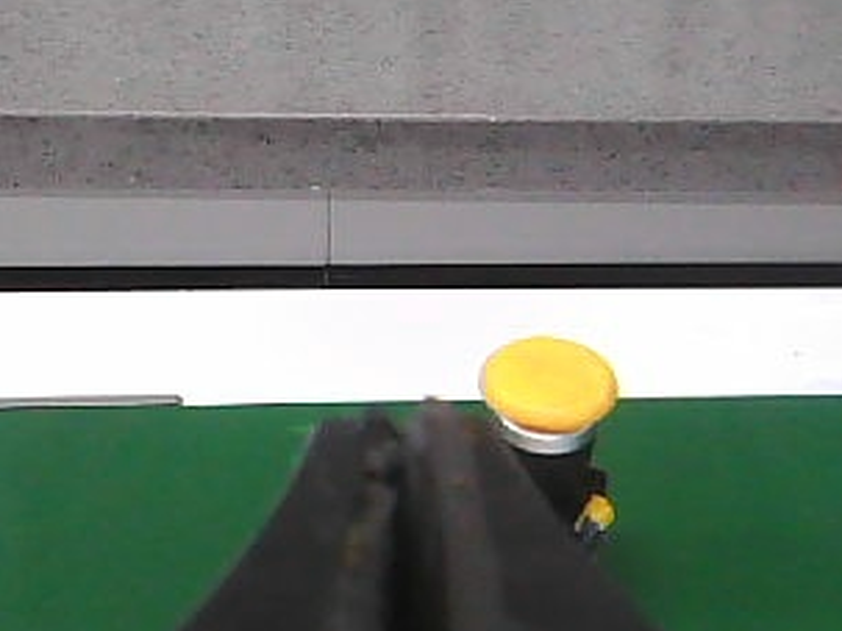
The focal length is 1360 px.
> Do you know how wide the yellow button at (x=548, y=382) is?
3.6cm
> The yellow button at (x=548, y=382) — depth?
37.1cm
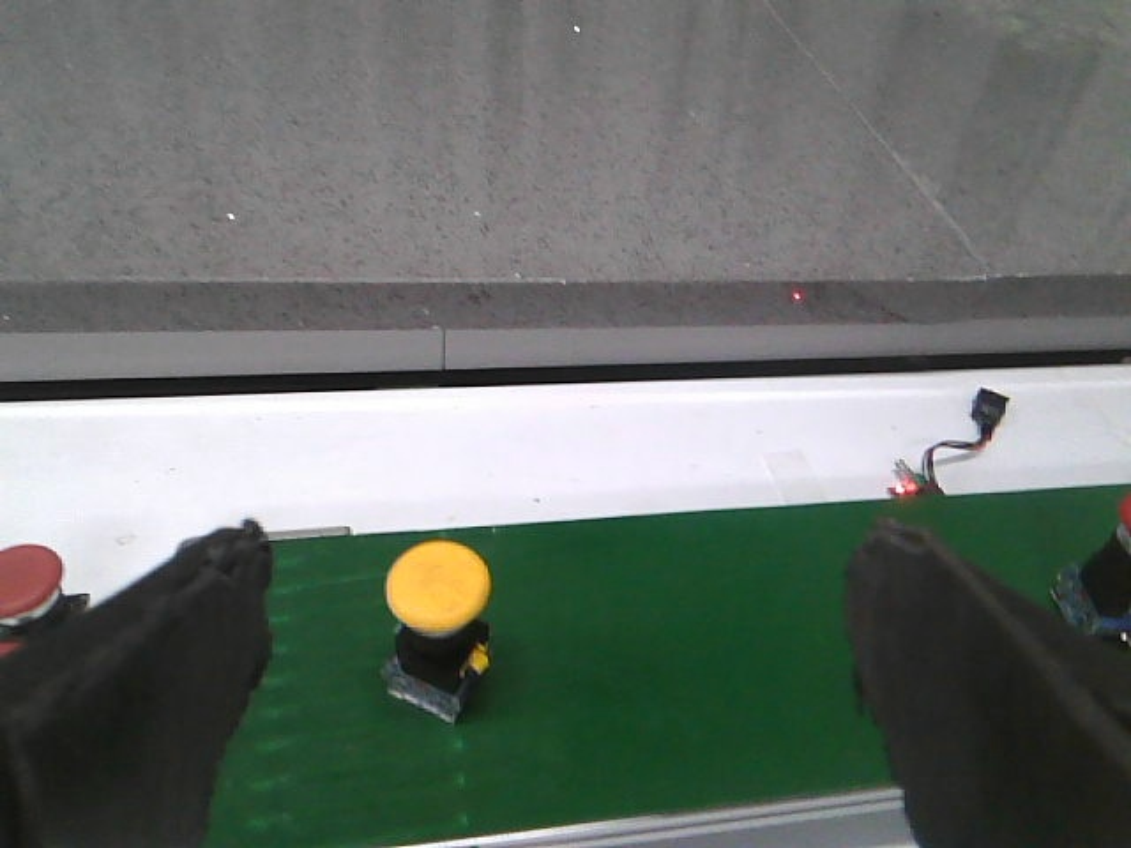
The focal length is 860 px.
> The yellow button at (x=437, y=583) — depth?
31.3cm
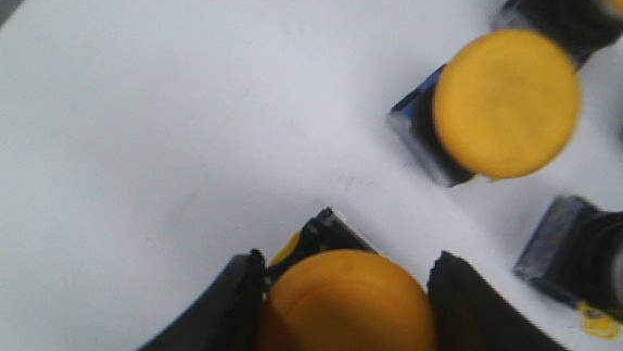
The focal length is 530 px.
> The yellow button at (x=507, y=95) — depth?
13.7cm
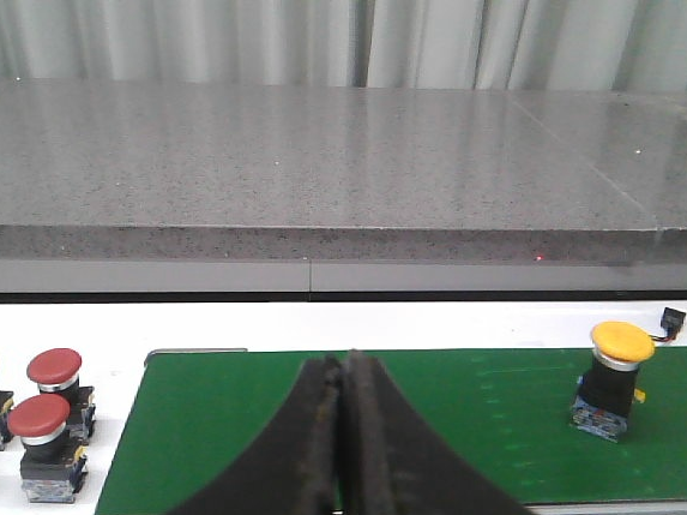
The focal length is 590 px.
> The yellow button at (x=620, y=341) — depth?
38.9cm
